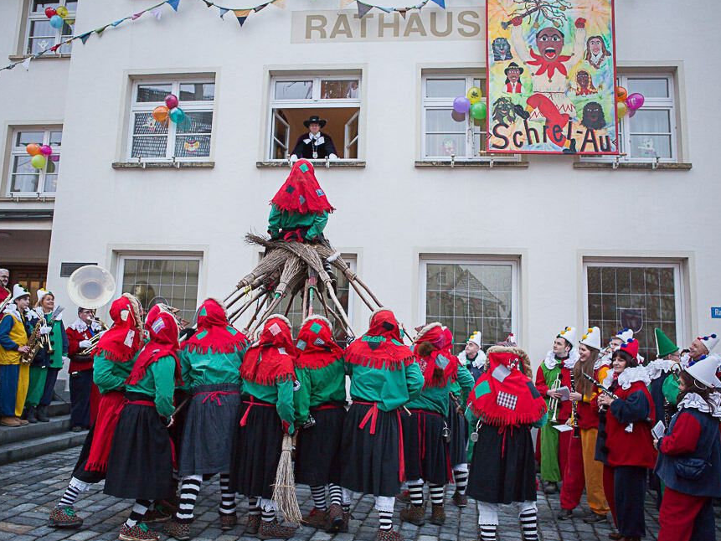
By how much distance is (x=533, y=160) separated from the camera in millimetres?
9526

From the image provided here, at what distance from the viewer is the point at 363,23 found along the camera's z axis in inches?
398

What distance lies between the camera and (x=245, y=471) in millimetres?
4906

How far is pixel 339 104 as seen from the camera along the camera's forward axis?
10219 mm

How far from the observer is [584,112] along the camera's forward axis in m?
9.44

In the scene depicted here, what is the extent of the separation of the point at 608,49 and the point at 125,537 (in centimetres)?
940

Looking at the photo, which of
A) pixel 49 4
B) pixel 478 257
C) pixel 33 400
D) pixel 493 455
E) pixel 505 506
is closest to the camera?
pixel 493 455

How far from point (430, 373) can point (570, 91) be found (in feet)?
19.9

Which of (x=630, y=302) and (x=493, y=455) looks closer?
(x=493, y=455)

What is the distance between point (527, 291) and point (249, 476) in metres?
5.76

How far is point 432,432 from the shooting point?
5.53 m

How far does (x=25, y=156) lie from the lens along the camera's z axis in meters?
11.8

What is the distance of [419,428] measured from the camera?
5456mm

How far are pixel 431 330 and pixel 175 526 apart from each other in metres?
2.77

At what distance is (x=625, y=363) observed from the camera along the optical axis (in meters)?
5.33

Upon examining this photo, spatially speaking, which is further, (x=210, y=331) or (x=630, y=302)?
(x=630, y=302)

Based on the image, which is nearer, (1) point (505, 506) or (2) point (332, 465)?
(2) point (332, 465)

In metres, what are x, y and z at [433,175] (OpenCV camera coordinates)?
(1.17, -1.53, 9.64)

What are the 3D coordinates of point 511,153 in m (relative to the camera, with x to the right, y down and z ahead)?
(2.38, -1.84, 9.47)

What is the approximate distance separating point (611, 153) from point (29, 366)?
8.93m

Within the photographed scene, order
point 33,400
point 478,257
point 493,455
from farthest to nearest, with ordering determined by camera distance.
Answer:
point 478,257 > point 33,400 > point 493,455

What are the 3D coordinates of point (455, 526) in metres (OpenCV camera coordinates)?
(0.86, 2.33, 5.46)

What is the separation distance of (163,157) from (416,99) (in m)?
4.49
